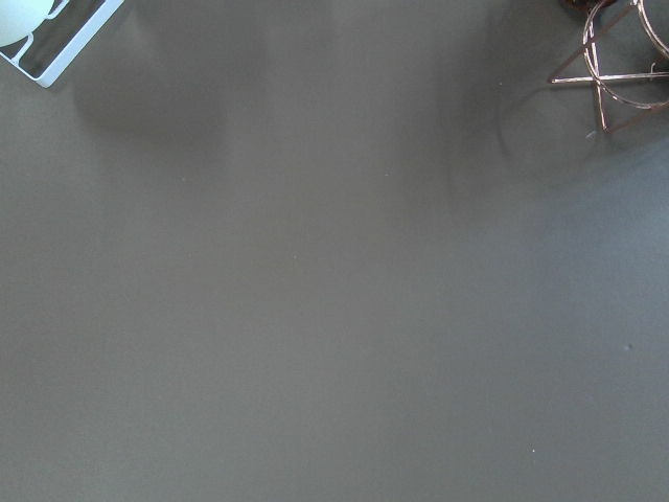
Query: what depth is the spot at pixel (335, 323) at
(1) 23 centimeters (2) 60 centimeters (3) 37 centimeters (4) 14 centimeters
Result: (3)
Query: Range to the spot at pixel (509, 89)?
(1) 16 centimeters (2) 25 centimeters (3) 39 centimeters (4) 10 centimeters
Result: (3)
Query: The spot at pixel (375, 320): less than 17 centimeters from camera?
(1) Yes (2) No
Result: (2)
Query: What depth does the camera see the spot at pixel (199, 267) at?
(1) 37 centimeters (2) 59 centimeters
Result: (1)
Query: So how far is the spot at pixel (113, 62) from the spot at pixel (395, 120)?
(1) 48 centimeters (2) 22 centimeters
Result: (2)
